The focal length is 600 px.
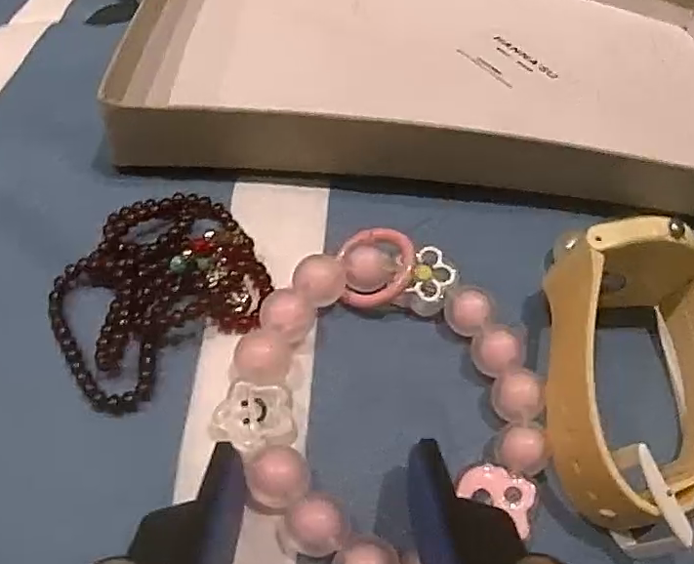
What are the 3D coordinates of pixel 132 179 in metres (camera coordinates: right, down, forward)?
(-0.066, -0.033, 0.176)

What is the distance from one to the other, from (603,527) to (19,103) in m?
0.236

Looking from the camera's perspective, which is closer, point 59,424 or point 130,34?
point 59,424

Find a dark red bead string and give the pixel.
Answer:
[145,305]

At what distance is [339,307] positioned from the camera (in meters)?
0.157

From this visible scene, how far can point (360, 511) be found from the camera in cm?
12.5

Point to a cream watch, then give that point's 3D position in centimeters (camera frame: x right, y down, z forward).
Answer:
(653, 364), at (9.0, 2.3, 15.9)

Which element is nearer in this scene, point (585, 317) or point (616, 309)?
point (585, 317)

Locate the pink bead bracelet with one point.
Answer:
(389, 383)

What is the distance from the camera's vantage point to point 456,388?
0.147m

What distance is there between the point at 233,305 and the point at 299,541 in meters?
0.062

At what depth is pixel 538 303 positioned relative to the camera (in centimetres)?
16.6

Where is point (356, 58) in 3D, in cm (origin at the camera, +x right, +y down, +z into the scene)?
(0.4, -9.0, 22.9)

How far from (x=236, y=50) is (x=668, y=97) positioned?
0.202 metres

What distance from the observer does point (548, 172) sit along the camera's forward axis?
0.177 metres

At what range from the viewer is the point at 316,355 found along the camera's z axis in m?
0.148

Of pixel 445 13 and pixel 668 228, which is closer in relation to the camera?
pixel 668 228

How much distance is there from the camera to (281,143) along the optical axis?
16.9cm

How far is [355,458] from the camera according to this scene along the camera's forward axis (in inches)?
5.22

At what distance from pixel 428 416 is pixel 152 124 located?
110 millimetres
